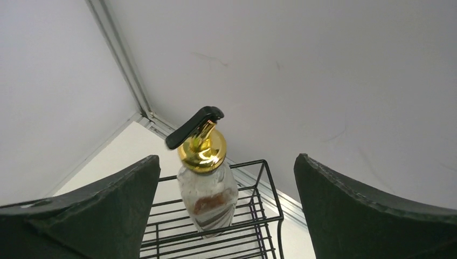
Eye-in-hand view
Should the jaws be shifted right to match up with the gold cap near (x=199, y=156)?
No.

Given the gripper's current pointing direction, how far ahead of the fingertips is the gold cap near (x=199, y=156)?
3.7 cm.

